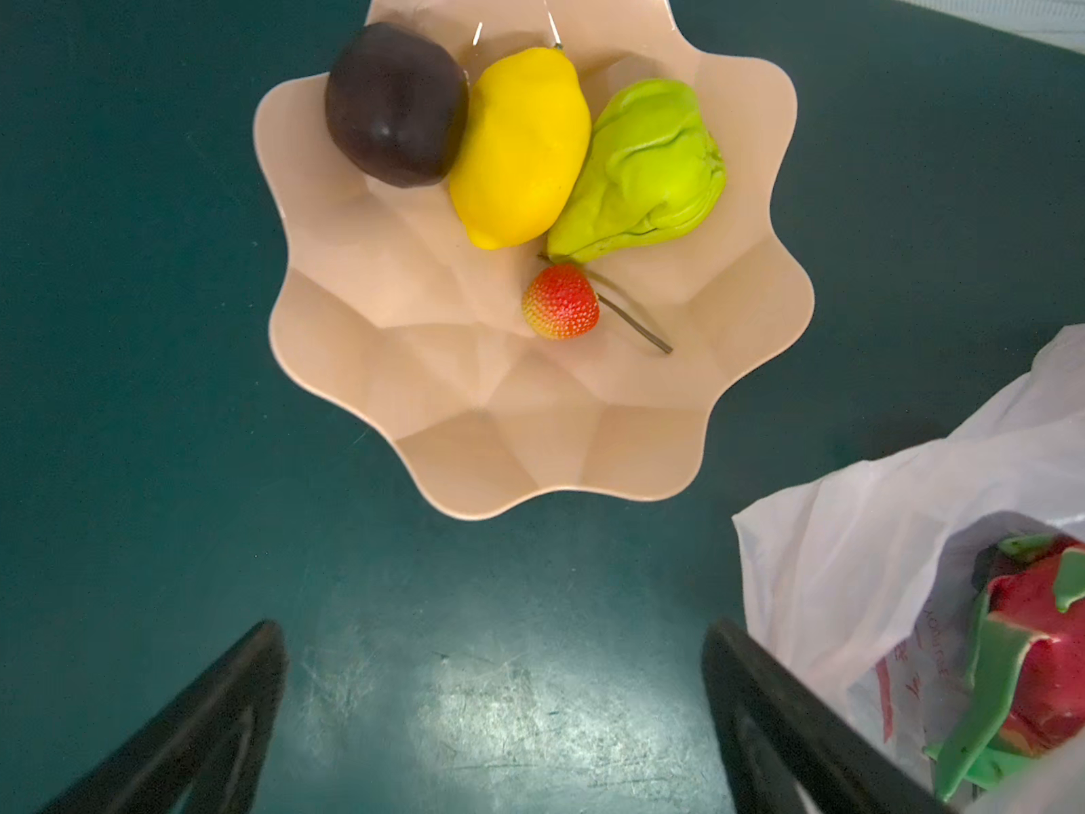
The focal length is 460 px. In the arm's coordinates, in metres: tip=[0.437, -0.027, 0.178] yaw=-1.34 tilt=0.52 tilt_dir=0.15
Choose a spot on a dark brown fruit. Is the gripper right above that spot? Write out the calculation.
Dark brown fruit: pixel (396, 106)
Going straight down, the gripper lands at: (475, 507)
Gap right in the picture ≈ -0.034 m
Gap up in the picture ≈ 0.165 m
Picture right, in the arm's axes = (cos(yaw), sin(yaw)) = (cos(-1.34), sin(-1.34)) = (0.229, -0.973)
Picture up, in the arm's axes = (-sin(yaw), cos(yaw)) = (0.973, 0.229)
Move = gap right × picture right + gap up × picture up = -0.034 × (0.229, -0.973) + 0.165 × (0.973, 0.229) = (0.153, 0.071) m
New position = tip + move = (0.437, -0.027) + (0.153, 0.071) = (0.590, 0.044) m
Distance to move = √(0.153² + 0.071²) = 0.169 m
Lined up (within 0.02 m)? 0.169 ≥ 0.02, so no
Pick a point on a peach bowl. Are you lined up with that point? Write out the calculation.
Peach bowl: pixel (484, 422)
Going straight down, the gripper lands at: (475, 507)
Gap right in the picture ≈ 0.004 m
Gap up in the picture ≈ 0.046 m
Picture right, in the arm's axes = (cos(yaw), sin(yaw)) = (cos(-1.34), sin(-1.34)) = (0.229, -0.973)
Picture up, in the arm's axes = (-sin(yaw), cos(yaw)) = (0.973, 0.229)
Move = gap right × picture right + gap up × picture up = 0.004 × (0.229, -0.973) + 0.046 × (0.973, 0.229) = (0.046, 0.007) m
New position = tip + move = (0.437, -0.027) + (0.046, 0.007) = (0.483, -0.020) m
Distance to move = √(0.046² + 0.007²) = 0.047 m
Lined up (within 0.02 m)? 0.047 ≥ 0.02, so no
